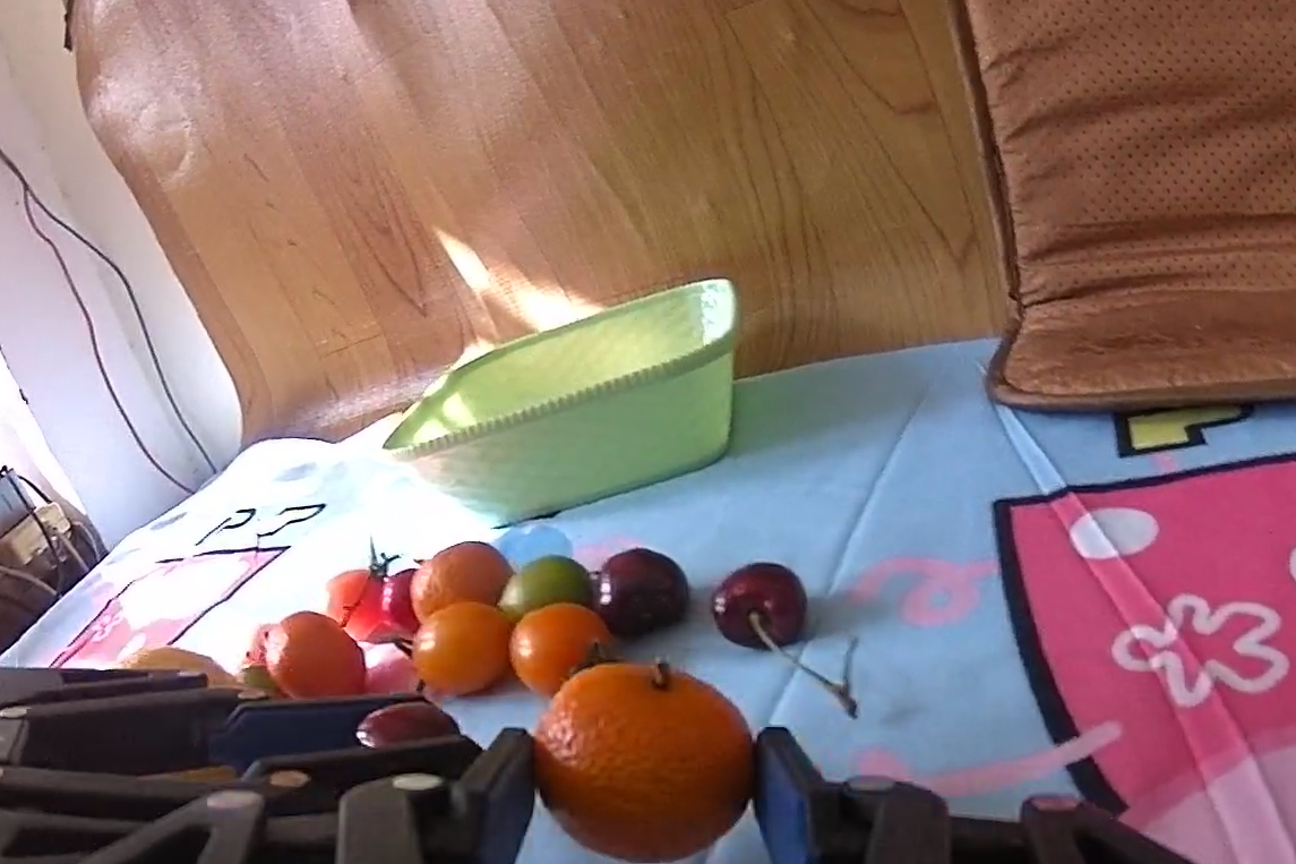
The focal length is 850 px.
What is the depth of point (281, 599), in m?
0.411
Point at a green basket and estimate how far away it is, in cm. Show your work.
Position in the image: (612, 401)
Edge pixels: (412, 468), (733, 361)
Span in the image = sqrt((733 - 412)**2 + (468 - 361)**2) = 338 px
Physical span ~ 14.7 cm
Distance from the camera = focal length * physical span / span in the image = 850 * 14.7 / 338 = 37.0 cm
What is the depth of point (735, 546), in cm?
29.6
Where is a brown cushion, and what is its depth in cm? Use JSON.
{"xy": [1272, 88], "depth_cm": 26.8}
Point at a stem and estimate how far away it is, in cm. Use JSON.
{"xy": [839, 687], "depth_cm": 20.9}
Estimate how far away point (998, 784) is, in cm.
16.3
